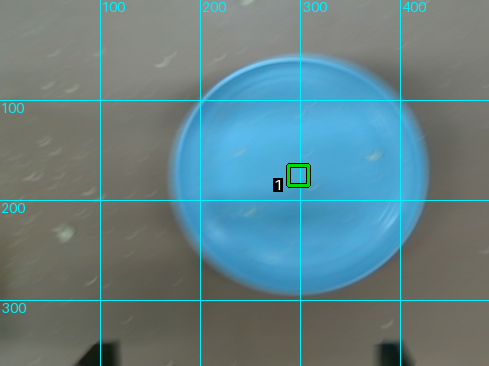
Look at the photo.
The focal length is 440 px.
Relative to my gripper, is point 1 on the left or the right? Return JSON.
{"estimate": "right"}
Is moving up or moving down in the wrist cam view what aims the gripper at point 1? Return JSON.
{"estimate": "up"}
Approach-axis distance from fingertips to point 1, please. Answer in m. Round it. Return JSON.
{"estimate_m": 0.21}
